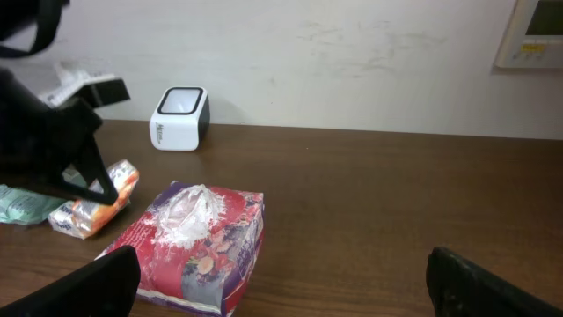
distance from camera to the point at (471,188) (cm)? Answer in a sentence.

The point at (471,188) has a depth from the camera of 43.1 centimetres.

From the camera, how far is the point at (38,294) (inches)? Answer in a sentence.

The point at (38,294) appears at a camera distance of 2.5 inches.

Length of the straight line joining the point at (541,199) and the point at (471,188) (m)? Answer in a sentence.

The real-world distance between the point at (541,199) and the point at (471,188) is approximately 0.090 metres.

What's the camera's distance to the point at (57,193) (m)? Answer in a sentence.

The z-distance from the camera to the point at (57,193) is 0.250 metres.

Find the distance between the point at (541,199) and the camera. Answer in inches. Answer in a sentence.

The distance from the camera to the point at (541,199) is 16.1 inches.

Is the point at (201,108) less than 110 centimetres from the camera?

Yes

